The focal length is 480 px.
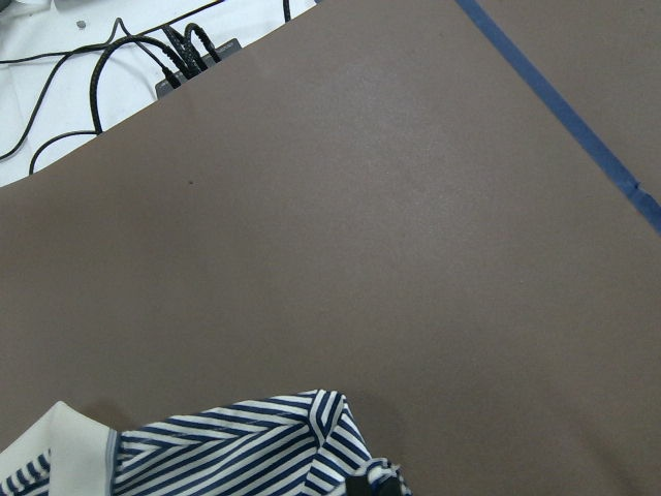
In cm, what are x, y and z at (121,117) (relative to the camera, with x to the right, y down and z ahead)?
(-21.5, -13.2, 48.7)

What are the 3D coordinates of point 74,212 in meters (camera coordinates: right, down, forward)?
(-0.176, -0.023, 0.328)

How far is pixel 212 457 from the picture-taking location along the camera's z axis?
0.817ft

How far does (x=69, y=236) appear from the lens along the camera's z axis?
1.055 feet

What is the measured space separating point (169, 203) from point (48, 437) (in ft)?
0.501

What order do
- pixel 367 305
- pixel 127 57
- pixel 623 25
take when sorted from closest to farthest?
pixel 367 305
pixel 623 25
pixel 127 57

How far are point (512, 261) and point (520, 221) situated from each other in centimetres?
2.3

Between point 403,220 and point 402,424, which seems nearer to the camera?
point 402,424

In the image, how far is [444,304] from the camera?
253 millimetres

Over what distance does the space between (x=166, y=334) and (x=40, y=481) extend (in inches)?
3.99

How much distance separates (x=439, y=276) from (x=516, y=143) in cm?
9.1

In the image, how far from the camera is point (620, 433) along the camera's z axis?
21.7 cm

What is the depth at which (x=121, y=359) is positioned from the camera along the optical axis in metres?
0.283

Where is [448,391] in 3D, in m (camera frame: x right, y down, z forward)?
(0.059, 0.072, 0.239)

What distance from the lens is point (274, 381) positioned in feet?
0.850

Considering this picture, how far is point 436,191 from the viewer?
27.6 cm

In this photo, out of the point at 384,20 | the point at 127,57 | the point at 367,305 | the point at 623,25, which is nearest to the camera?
the point at 367,305

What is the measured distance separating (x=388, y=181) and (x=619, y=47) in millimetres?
156

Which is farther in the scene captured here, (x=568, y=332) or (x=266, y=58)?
(x=266, y=58)

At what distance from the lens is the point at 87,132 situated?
0.450 m

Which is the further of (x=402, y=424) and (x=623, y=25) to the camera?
(x=623, y=25)

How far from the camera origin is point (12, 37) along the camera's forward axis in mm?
572

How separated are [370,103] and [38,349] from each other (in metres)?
0.259
